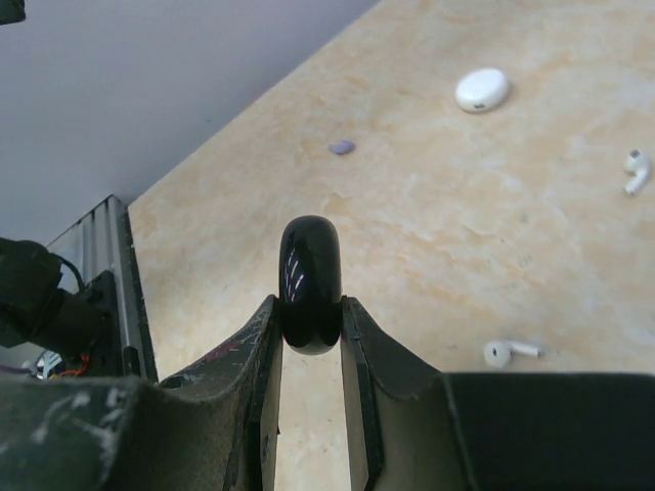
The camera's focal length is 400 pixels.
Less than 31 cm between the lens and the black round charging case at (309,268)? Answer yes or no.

yes

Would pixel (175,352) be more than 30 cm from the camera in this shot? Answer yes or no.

yes

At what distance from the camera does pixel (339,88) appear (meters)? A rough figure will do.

0.54 m

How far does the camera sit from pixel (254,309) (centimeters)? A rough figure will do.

38 cm

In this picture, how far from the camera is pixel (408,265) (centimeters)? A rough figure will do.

33 cm

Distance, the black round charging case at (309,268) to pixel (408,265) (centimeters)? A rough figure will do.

21 cm

